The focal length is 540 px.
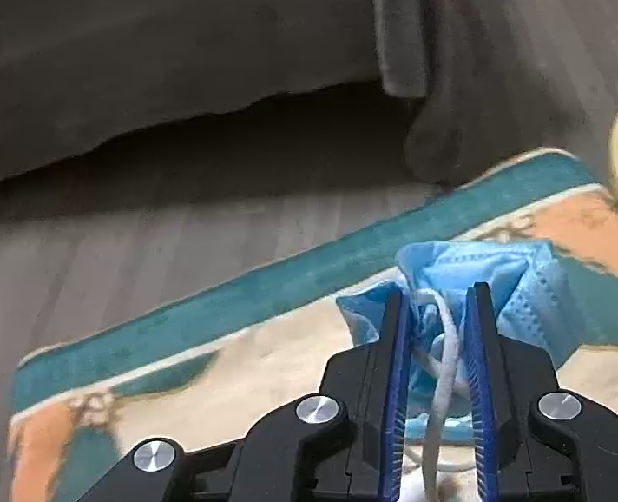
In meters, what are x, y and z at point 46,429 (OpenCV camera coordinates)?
(-0.211, 0.142, 0.367)

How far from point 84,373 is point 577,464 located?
1.294 feet

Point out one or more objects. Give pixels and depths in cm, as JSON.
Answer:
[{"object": "blue face mask", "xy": [510, 286], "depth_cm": 12.4}]

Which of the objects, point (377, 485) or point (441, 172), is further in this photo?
point (441, 172)

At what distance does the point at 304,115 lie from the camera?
0.937 m

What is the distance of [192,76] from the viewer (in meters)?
0.741

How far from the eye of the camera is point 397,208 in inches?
28.97

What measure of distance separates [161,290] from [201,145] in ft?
1.044

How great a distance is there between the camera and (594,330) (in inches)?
11.52

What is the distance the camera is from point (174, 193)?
0.895m

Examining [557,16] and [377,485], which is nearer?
[377,485]

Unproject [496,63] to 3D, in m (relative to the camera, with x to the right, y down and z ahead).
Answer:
(0.338, -0.343, 0.893)

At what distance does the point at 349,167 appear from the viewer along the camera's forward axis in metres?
0.818

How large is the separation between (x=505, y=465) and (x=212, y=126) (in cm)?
98.9

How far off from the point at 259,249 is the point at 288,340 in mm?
406

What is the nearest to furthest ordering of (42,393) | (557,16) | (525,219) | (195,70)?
(525,219), (42,393), (195,70), (557,16)

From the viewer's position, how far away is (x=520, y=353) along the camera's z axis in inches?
3.57

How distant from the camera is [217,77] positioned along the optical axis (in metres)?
0.733
